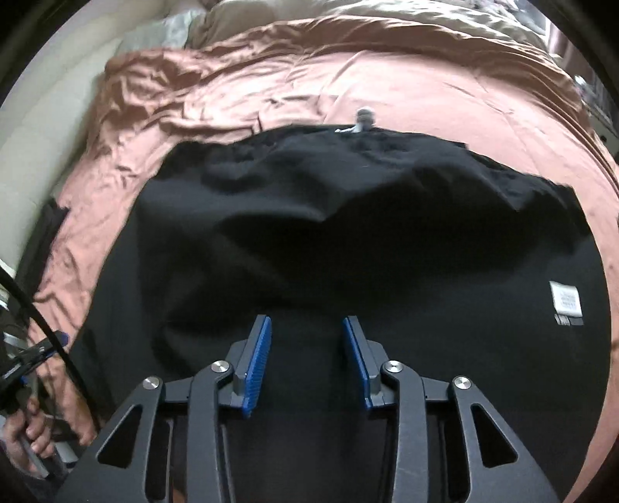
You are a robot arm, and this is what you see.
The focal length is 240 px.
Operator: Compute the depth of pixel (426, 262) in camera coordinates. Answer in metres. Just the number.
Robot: 0.168
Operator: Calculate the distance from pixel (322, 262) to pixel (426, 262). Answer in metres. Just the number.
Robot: 0.080
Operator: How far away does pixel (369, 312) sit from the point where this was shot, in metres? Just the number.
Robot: 0.162
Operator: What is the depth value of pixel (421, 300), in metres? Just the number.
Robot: 0.156
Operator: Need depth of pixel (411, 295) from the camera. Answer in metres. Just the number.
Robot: 0.160
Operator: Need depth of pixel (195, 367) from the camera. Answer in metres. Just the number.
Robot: 0.155
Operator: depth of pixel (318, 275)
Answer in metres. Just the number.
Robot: 0.179
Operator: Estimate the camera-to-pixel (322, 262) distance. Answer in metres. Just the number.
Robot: 0.181
